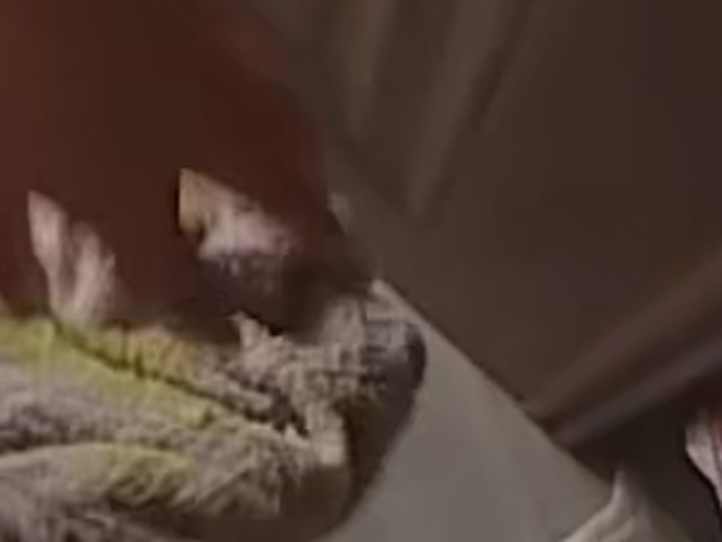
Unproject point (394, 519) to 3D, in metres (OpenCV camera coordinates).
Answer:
(0.027, 0.205, 1.374)

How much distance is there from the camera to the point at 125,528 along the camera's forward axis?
437 millimetres

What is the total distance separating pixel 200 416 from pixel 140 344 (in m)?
0.037

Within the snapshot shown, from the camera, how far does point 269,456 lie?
1.487ft

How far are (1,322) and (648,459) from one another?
2.964 feet

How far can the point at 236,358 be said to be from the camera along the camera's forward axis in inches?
19.10

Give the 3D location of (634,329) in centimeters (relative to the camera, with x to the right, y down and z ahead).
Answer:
(15.7, 3.4, 95.9)

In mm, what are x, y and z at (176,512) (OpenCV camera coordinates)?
(-51, 66, 451)

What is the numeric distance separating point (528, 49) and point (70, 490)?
37.5 cm

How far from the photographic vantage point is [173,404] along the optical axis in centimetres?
46.5

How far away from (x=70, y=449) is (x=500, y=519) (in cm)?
91.8

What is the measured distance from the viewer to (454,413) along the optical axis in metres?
1.400

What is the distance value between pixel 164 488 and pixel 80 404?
0.041 metres

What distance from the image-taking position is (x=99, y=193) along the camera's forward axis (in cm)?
38.5

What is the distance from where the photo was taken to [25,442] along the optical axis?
1.494 feet

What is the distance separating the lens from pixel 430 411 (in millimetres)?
1407

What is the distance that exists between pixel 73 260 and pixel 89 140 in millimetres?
124

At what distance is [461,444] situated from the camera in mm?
1384
